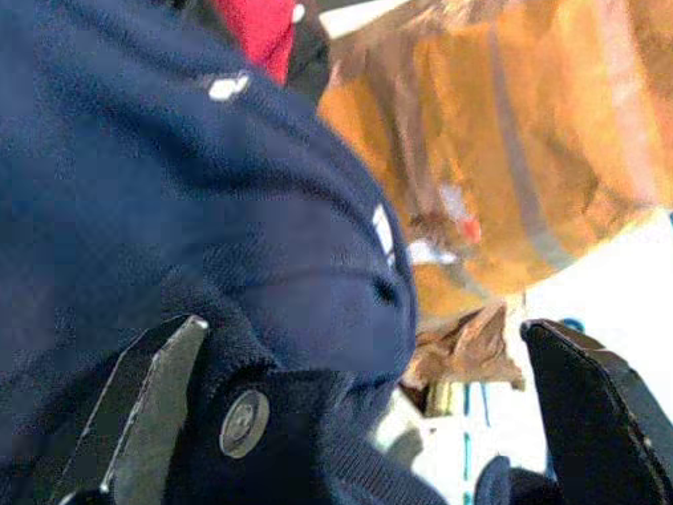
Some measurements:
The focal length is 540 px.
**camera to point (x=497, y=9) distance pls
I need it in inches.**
9.6 inches.

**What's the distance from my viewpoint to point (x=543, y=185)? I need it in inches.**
9.3 inches.

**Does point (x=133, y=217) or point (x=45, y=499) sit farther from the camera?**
Point (x=133, y=217).

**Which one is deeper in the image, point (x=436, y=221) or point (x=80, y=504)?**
Point (x=436, y=221).

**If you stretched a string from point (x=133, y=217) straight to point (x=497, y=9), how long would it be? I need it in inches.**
7.9 inches.

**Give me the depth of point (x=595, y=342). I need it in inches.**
3.8 inches.

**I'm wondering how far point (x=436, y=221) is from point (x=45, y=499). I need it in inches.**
8.9 inches.

